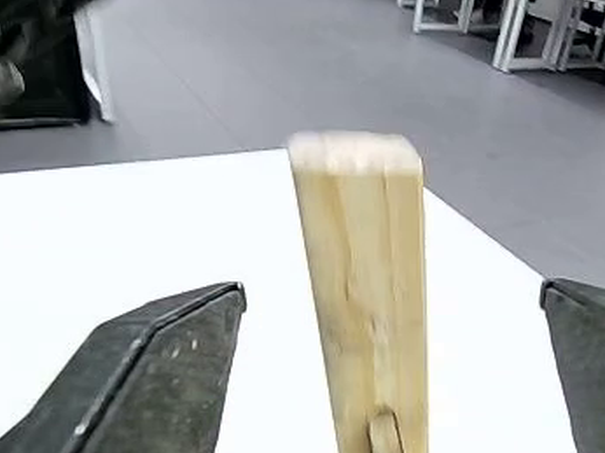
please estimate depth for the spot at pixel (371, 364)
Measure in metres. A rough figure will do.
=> The depth is 0.11m.
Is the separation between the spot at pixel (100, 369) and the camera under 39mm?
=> no
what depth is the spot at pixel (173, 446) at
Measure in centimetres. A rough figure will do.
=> Looks like 7cm.
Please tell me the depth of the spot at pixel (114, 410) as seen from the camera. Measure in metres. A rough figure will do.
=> Close to 0.06m.
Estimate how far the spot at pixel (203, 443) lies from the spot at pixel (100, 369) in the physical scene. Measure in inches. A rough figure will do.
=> Looks like 1in.
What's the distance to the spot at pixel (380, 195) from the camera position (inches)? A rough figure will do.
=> It's 4in away.
